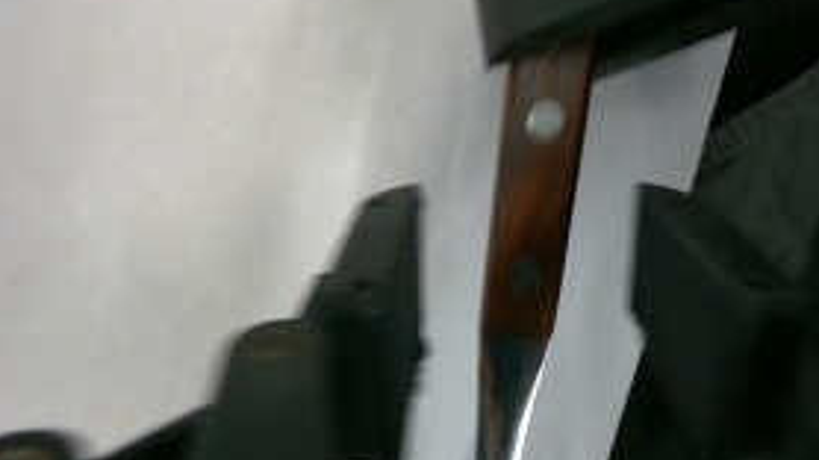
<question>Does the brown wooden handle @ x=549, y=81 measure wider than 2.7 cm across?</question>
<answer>no</answer>
